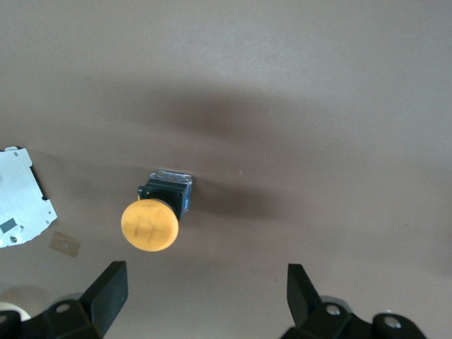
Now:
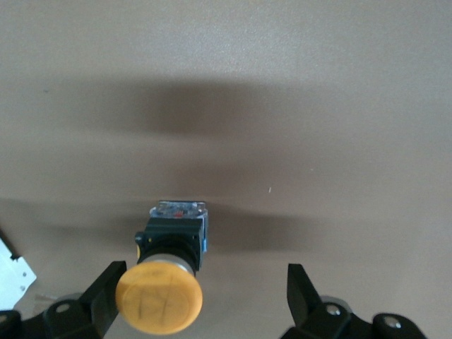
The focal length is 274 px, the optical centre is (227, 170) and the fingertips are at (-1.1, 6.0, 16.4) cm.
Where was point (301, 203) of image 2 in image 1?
[268, 183]
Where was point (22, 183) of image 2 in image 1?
[58, 143]
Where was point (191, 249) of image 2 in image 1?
[176, 203]
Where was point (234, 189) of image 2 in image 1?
[214, 168]
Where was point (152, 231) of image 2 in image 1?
[150, 186]
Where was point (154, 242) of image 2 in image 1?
[150, 194]
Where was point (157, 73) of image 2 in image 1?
[169, 76]
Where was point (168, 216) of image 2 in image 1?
[163, 179]
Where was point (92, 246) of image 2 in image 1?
[104, 197]
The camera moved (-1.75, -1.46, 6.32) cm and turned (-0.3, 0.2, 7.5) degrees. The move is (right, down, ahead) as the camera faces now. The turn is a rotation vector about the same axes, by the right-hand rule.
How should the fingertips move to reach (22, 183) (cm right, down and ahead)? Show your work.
In image 1: (58, 143)
Lens distortion: small
Corrected for the turn = (58, 143) rotated by (0.3, -0.2, -7.5) degrees = (54, 164)
Parallax in x = 54 - 22 = 32 px
Pixels from centre = 54 - 227 = -173 px
Depth = (focal length * move right - pixels from centre * move ahead) / parallax = (274 * (-1.75) - (-173) * 6.32) / 32 = (-479.5 - (-1093.36)) / 32 = 613.86 / 32 = 19.2 cm
Right of the camera: about -14.6 cm
Down from the camera: about 0.9 cm
Offset = (right, down, depth) - fingertips = (-14.6, 0.9, 19.2) - (-1.1, 6.0, 16.4) = (-13.5, -5.1, 2.8) cm
Between the fingers? no
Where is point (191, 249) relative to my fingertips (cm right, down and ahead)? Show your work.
In image 1: (176, 203)
Lens distortion: small
Corrected for the turn = (176, 203) rotated by (0.3, -0.2, -7.5) degrees = (180, 208)
Parallax in y = 208 - 249 = -41 px
Pixels from centre = 208 - 170 = 38 px
Depth = (focal length * move down - pixels from centre * move ahead) / parallax = (274 * (-1.46) - 38 * 6.32) / (-41) = (-400.04 - 240.16) / (-41) = -640.2 / (-41) = 15.6 cm
Right of the camera = (x - centre x) * depth / focal length = (191 - 227) * 15.6 / 274 = -2.0 cm
Down from the camera = (y - centre y) * depth / focal length = (249 - 170) * 15.6 / 274 = 4.5 cm
Offset = (right, down, depth) - fingertips = (-2.0, 4.5, 15.6) - (-1.1, 6.0, 16.4) = (-0.9, -1.5, -0.8) cm
Between the fingers? maybe
